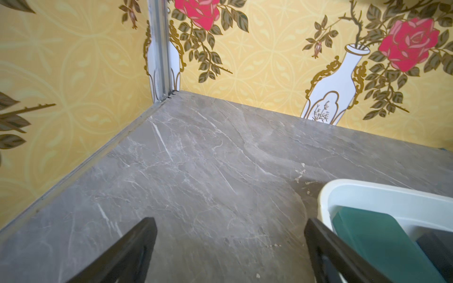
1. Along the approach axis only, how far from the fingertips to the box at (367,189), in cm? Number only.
8.6
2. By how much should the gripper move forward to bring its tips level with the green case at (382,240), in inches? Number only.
1.8
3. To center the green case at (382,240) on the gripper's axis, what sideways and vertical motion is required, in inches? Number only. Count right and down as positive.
[6.7, 3.4]
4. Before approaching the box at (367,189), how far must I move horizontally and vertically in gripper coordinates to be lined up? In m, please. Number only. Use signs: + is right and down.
[0.173, 0.055]
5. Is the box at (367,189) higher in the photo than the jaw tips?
yes
